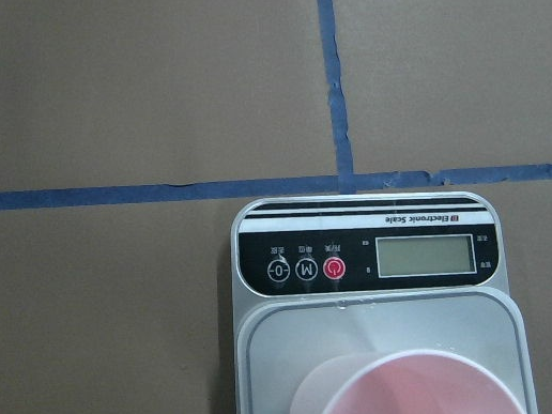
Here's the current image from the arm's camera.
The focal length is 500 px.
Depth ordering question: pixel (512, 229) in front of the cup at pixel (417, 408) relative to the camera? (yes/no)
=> no
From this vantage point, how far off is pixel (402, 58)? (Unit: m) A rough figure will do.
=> 0.31 m
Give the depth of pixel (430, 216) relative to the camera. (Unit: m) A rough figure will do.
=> 0.27 m
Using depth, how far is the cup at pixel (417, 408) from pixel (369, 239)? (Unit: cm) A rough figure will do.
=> 9 cm
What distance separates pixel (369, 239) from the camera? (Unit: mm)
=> 264 mm
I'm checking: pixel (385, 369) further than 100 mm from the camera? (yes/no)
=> yes
